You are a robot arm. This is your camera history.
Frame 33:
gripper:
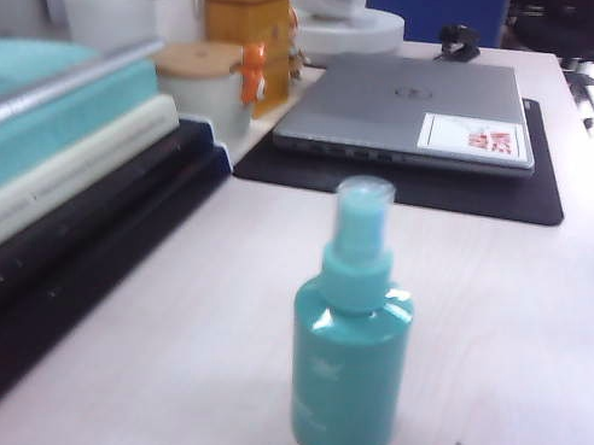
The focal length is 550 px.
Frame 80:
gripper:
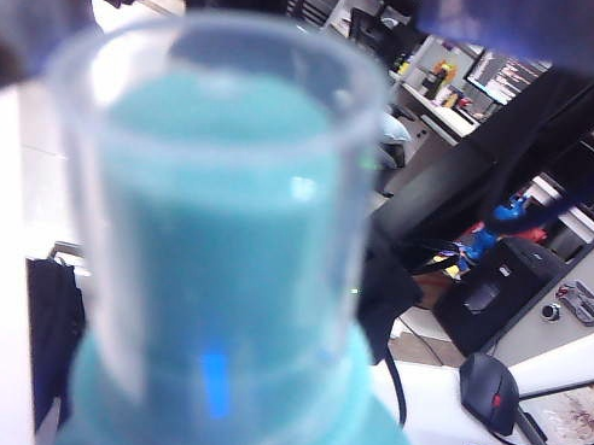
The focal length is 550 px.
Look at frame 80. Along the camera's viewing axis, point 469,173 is 36.7 centimeters out.
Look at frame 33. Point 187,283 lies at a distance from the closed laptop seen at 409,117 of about 30.2 centimeters.
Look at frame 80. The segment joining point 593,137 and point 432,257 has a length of 12.5 centimeters.
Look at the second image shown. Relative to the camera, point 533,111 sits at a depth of 36.4 centimeters.
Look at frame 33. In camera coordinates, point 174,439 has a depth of 23.9 centimeters.
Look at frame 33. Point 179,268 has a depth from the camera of 35.3 centimeters.
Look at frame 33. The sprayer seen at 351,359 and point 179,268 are 18.2 centimeters apart.
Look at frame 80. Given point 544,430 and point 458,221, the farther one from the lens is point 544,430.
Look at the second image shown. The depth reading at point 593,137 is 35.3 centimeters.
